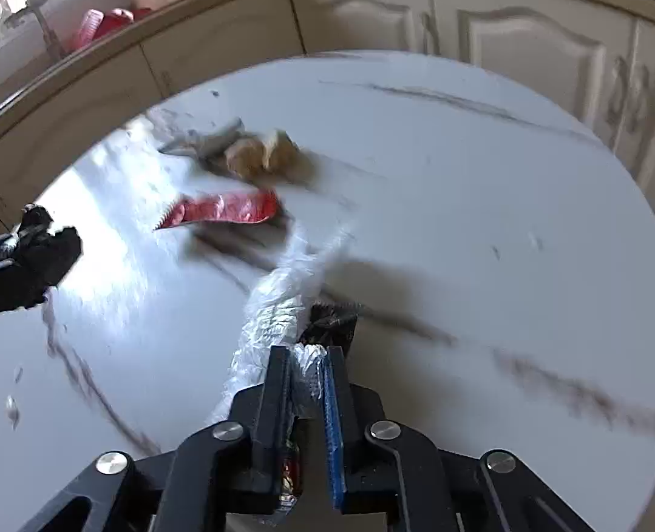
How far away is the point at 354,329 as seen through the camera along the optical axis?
15.1 cm

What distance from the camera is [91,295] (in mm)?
210

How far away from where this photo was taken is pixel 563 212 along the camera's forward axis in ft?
0.599

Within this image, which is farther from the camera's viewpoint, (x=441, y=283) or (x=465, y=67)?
(x=465, y=67)

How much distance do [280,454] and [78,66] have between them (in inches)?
29.41

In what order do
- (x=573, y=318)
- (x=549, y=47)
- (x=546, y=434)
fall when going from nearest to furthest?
(x=546, y=434) → (x=573, y=318) → (x=549, y=47)

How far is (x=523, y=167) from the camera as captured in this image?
0.213m

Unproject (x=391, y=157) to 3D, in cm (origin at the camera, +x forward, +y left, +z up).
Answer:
(24.1, -4.3, 7.3)

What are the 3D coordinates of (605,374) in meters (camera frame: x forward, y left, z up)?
(0.122, -0.119, -0.045)

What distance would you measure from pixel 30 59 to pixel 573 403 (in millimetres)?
1336

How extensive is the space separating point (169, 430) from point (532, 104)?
345 mm

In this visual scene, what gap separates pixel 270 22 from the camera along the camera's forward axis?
2.571 ft

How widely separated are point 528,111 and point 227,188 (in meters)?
0.246

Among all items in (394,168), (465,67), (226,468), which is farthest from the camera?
(465,67)

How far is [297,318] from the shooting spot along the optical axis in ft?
0.457

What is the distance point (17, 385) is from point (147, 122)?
0.331 meters

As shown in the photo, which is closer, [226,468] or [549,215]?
[226,468]

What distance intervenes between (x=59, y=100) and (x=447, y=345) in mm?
735

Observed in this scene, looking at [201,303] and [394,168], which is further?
[394,168]

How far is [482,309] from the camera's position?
6.15 inches

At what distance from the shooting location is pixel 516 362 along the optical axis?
13.7 centimetres

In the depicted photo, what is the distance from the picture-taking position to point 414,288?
0.171 m

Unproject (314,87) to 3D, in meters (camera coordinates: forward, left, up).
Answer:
(0.343, 0.011, 0.177)
